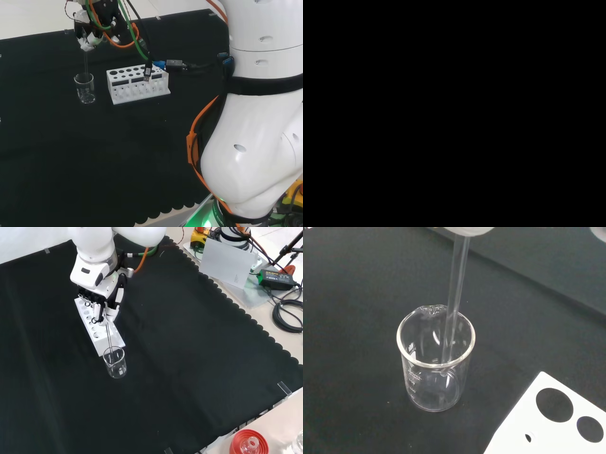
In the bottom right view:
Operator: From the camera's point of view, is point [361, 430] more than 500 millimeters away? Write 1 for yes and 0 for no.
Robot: 0
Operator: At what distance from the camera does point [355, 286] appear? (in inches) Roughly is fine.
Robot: Approx. 16 inches
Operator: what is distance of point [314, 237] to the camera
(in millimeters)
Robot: Approx. 480 millimeters
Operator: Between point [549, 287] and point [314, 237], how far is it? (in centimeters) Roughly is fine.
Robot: Approx. 39 centimeters
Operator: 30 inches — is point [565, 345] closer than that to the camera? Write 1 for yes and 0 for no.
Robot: 1
